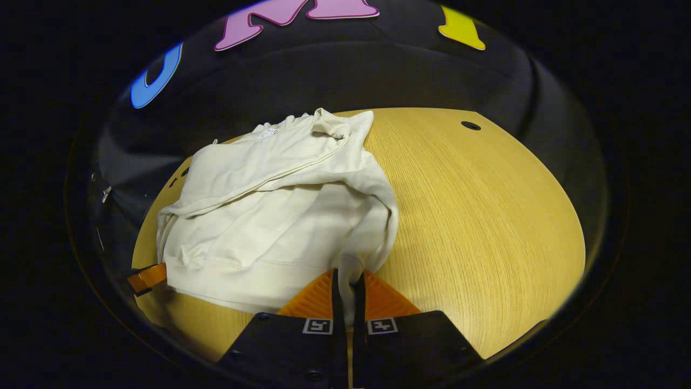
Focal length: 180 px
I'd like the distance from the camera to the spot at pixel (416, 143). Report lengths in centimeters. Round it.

Seen from the camera, the spot at pixel (416, 143) lies at a depth of 29 centimeters.

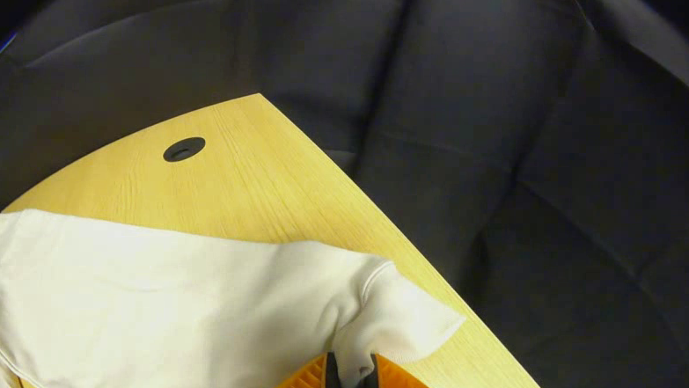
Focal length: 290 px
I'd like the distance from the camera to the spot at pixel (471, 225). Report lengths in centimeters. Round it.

Seen from the camera, the spot at pixel (471, 225) lies at a depth of 52 centimeters.

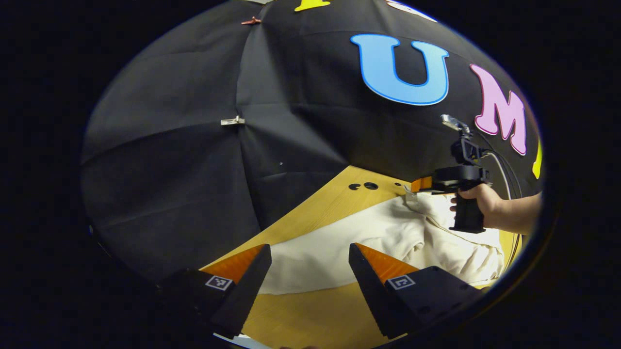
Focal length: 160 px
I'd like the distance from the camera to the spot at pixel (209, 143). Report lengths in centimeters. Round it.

Seen from the camera, the spot at pixel (209, 143) lies at a depth of 50 centimeters.

